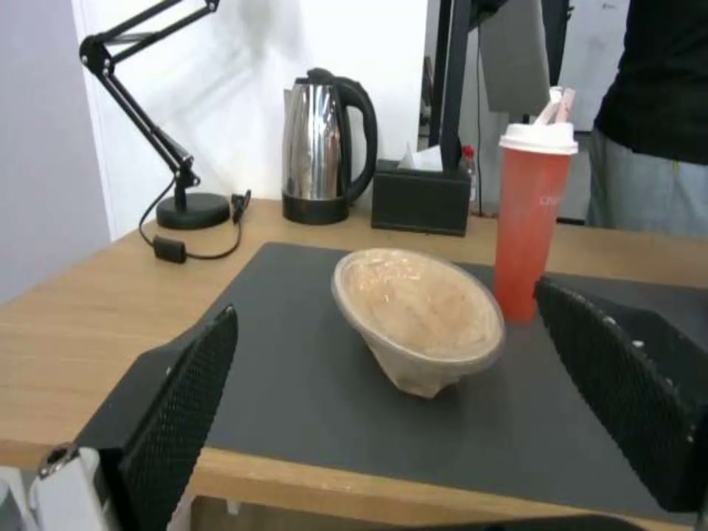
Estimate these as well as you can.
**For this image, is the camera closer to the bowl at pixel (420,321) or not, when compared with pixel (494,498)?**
No.

